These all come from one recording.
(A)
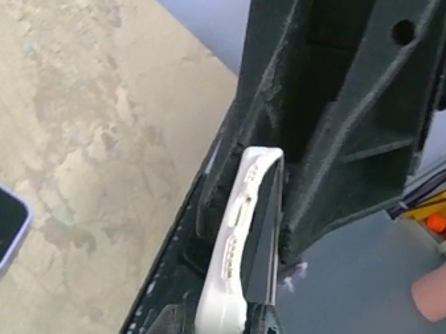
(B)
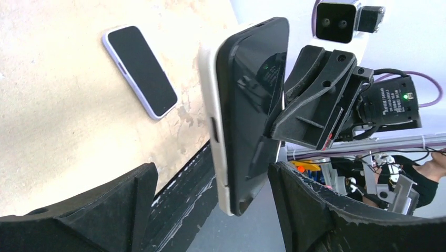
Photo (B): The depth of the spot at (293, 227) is 109mm.
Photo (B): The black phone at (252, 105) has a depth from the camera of 140mm.
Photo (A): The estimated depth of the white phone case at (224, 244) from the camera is 139mm.
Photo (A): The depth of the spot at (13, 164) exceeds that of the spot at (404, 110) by 276mm.
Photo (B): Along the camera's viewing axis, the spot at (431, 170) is 1339mm out.
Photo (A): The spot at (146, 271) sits 501mm from the camera.
